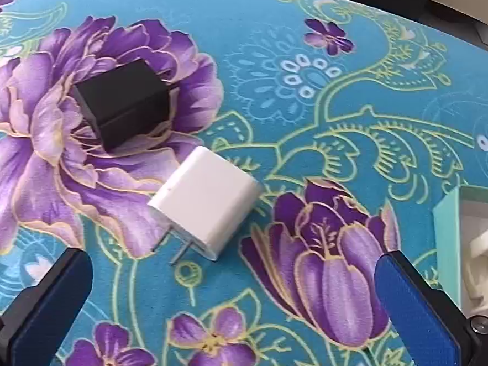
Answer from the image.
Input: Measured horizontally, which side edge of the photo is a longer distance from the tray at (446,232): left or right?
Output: Left
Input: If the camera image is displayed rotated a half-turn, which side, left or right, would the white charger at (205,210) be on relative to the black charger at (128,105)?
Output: Left
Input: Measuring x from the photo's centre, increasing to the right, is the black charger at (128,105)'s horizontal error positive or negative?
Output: Negative
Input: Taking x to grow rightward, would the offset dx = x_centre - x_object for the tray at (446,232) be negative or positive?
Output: Negative
